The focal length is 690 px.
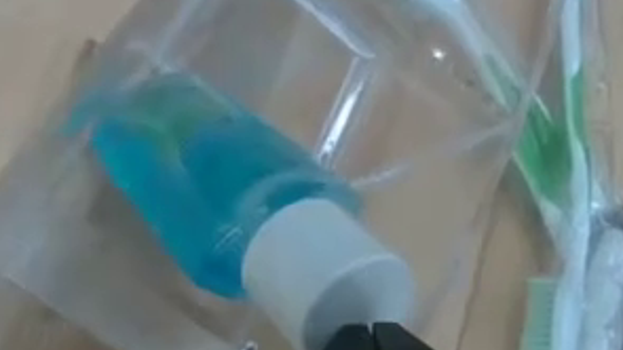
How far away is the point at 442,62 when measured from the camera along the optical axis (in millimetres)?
239

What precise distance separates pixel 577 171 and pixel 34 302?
17.5 centimetres

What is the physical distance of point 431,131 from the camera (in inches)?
9.05

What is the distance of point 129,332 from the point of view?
17.0cm

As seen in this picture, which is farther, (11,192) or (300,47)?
(300,47)

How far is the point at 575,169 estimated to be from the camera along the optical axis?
234 mm

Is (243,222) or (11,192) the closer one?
(243,222)

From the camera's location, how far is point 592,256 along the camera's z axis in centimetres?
22.6

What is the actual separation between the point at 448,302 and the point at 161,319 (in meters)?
0.093

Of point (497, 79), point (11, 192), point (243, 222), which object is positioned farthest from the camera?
point (497, 79)

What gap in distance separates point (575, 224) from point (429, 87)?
67 millimetres

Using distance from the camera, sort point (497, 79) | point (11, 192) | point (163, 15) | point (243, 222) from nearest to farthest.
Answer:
point (243, 222), point (11, 192), point (163, 15), point (497, 79)

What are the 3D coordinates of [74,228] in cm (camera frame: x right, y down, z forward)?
(-5.9, 1.4, 17.0)

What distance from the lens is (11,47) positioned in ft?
0.569

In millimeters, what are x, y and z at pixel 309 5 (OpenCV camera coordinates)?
(-1, -52, 219)

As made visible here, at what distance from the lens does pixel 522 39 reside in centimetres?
25.9

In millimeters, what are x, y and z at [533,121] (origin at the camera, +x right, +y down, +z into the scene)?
(77, -18, 240)

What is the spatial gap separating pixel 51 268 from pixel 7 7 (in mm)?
67

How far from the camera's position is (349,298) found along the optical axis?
0.351ft

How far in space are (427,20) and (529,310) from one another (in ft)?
0.339

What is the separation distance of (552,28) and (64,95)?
182 mm

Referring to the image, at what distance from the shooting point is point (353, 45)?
223mm
